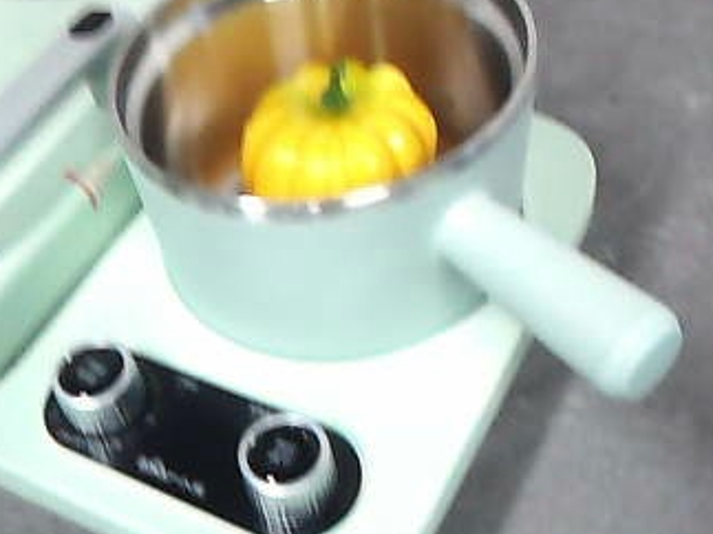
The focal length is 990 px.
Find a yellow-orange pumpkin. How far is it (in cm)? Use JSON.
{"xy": [338, 133], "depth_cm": 38.9}
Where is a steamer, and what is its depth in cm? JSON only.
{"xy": [334, 265], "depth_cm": 34.5}
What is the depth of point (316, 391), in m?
0.38
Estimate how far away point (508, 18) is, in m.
0.35
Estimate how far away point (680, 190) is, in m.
0.49
